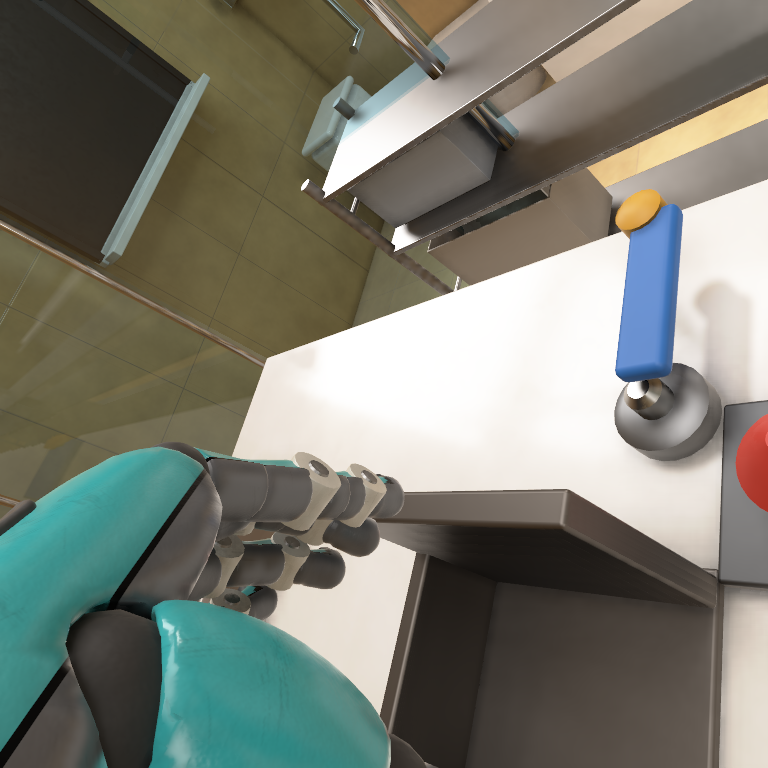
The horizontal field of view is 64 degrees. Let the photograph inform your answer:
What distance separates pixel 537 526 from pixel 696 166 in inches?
40.38

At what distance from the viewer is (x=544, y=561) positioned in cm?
36.3

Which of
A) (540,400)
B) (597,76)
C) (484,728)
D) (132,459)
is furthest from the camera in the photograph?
(597,76)

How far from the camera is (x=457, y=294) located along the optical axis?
0.73 m

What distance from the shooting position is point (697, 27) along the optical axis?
842 mm

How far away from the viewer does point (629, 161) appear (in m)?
1.88

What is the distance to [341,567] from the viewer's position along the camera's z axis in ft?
0.46

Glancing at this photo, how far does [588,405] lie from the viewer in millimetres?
513

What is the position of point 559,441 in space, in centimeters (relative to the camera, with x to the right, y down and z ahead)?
(14.9, 4.9, 51.9)

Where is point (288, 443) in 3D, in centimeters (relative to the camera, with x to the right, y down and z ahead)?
(-13.7, 8.5, 87.8)

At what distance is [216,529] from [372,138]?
3.579ft

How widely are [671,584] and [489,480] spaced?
23.2cm

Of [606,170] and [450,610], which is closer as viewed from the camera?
[450,610]

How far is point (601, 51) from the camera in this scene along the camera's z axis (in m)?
1.93

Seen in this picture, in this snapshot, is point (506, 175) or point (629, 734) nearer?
point (629, 734)

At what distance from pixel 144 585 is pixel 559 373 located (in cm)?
52.5

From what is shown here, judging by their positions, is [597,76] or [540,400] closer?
[540,400]

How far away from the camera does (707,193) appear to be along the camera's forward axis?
103.5 cm

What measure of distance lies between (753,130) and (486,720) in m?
1.03

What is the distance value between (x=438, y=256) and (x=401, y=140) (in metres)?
0.34

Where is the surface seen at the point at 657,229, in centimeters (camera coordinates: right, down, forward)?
(19.9, -11.3, 44.6)

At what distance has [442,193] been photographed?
1111 millimetres

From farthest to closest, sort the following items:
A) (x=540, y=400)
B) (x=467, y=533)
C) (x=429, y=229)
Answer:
(x=429, y=229) > (x=540, y=400) > (x=467, y=533)
